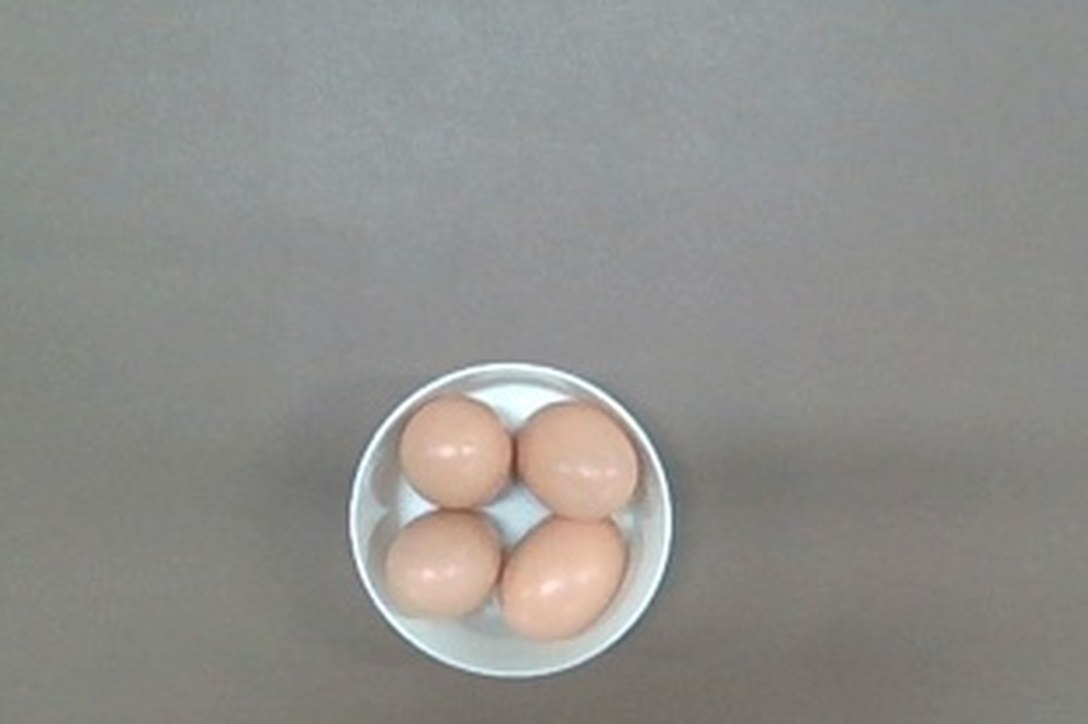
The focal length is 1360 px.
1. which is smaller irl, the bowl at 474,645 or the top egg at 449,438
top egg
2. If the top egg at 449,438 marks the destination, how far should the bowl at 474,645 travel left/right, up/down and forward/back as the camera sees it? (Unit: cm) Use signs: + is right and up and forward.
-0.6, 7.8, -2.5
